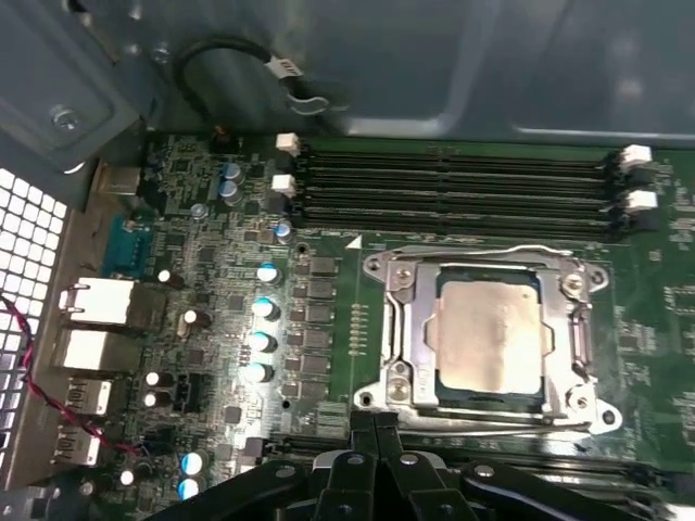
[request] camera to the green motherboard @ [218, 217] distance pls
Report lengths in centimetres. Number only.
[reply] 19.8
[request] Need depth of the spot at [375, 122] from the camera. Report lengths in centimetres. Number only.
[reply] 20.0
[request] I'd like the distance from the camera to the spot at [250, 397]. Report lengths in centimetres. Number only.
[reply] 17.6
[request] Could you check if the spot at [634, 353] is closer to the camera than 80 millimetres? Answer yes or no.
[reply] No
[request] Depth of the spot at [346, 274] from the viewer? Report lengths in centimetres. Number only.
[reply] 18.7
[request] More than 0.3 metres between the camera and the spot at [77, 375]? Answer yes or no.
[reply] No
